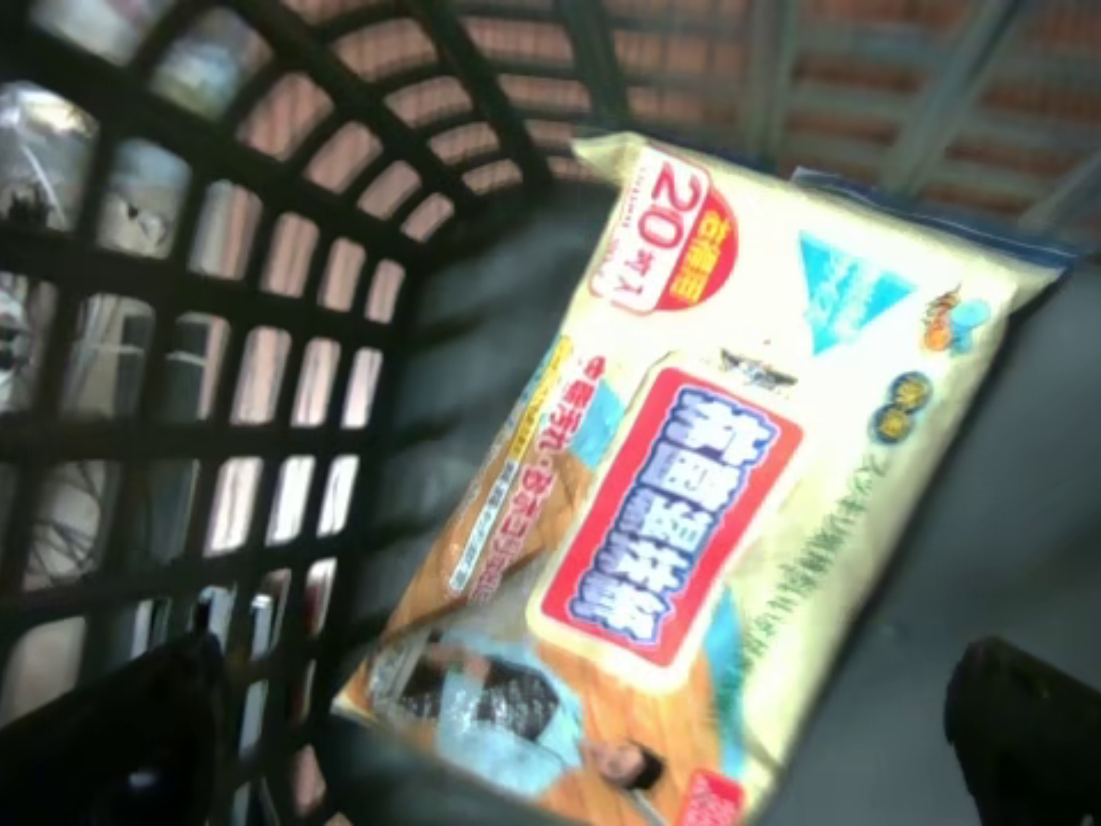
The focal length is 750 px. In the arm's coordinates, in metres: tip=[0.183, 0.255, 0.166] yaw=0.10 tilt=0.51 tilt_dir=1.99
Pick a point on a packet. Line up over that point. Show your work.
Packet: pixel (602, 664)
Spot straight below the gripper: (649, 549)
Error right in the image ~ -0.013 m
Error up in the image ~ -0.034 m
Image right, in the arm's axes = (cos(yaw), sin(yaw)) = (cos(0.10), sin(0.10)) = (0.995, 0.100)
Image up, in the arm's axes = (-sin(yaw), cos(yaw)) = (-0.100, 0.995)
Move = error right * image right + error up * image up = -0.013 * (0.995, 0.100) + (-0.034) * (-0.100, 0.995) = (-0.010, -0.035) m
Target = tip + move = (0.183, 0.255) + (-0.010, -0.035) = (0.173, 0.220) m
Distance to move = sqrt((-0.010)**2 + (-0.035)**2) = 0.036 m
Lined up already (within 0.02 m)? 0.036 >= 0.02, so no
